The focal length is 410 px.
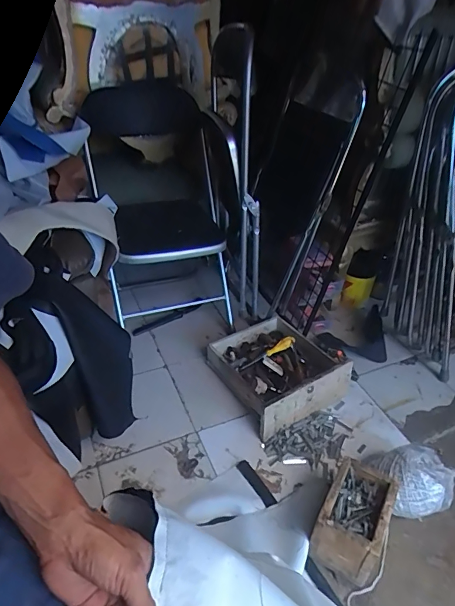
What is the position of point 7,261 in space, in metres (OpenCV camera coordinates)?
(-0.184, -0.035, 0.344)

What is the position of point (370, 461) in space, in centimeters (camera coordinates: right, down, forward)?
(39.6, 43.8, 114.0)

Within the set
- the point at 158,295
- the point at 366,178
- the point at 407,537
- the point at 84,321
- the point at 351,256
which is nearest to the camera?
the point at 84,321

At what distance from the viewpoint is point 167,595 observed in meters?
0.391

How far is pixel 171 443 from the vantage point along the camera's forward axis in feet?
3.936

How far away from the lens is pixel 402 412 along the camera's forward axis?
132.9 cm

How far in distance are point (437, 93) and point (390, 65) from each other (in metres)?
0.282

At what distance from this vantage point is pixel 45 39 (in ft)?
4.017

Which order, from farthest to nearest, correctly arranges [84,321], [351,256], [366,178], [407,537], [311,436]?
[351,256], [366,178], [311,436], [407,537], [84,321]

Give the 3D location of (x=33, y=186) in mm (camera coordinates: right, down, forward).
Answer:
(-500, -300, 1063)

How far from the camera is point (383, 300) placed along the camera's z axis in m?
1.690

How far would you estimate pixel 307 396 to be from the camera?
1.240 meters

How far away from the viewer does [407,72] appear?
3.474 feet

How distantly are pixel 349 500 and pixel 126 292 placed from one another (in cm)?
115.8

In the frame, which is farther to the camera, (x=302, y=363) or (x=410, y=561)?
(x=302, y=363)

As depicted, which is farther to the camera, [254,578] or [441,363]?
[441,363]

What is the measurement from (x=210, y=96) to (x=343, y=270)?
0.794 meters

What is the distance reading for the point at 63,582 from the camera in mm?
366

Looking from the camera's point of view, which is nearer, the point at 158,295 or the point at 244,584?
the point at 244,584

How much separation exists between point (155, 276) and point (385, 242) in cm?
94.9

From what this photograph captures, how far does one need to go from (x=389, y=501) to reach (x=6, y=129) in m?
1.268

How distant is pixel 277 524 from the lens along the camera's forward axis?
101.3cm

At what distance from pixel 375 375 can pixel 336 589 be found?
2.326 feet
